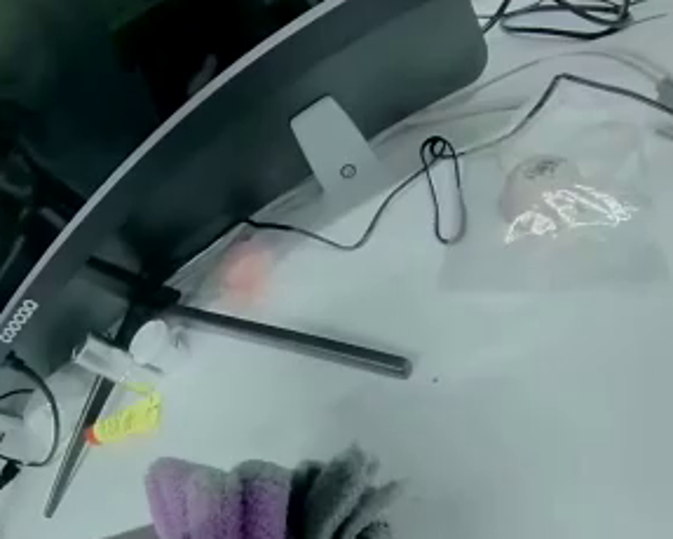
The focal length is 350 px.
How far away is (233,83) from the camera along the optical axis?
0.421ft

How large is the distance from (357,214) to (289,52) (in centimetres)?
11.1

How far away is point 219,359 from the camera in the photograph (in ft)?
0.685

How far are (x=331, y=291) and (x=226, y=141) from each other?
0.110 meters

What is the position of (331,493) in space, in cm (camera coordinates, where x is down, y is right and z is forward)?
(6.2, 0.0, 8.7)

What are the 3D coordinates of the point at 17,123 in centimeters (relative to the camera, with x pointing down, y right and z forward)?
(-6.8, -12.0, 11.0)

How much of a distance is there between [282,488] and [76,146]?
15.2 centimetres

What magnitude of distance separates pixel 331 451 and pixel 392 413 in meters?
0.030

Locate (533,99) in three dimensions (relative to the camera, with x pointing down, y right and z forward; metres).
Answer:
(-0.110, 0.122, 0.215)

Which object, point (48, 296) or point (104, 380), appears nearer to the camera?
point (48, 296)

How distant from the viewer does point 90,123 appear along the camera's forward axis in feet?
0.405

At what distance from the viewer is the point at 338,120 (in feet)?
0.769

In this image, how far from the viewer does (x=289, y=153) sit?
0.799ft

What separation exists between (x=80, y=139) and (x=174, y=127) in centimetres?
4.0

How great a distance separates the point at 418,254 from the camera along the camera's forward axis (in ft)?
0.599

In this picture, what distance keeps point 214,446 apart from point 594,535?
0.565 feet

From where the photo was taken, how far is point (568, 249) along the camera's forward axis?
144mm

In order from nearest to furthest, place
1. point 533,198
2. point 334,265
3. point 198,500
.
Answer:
point 198,500 → point 533,198 → point 334,265

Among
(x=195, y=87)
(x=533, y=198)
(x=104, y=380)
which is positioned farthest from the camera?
(x=104, y=380)

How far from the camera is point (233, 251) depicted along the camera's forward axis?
0.243 metres

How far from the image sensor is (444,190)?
20.3cm

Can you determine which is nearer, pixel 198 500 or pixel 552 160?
pixel 198 500

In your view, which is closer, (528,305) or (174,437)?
(528,305)
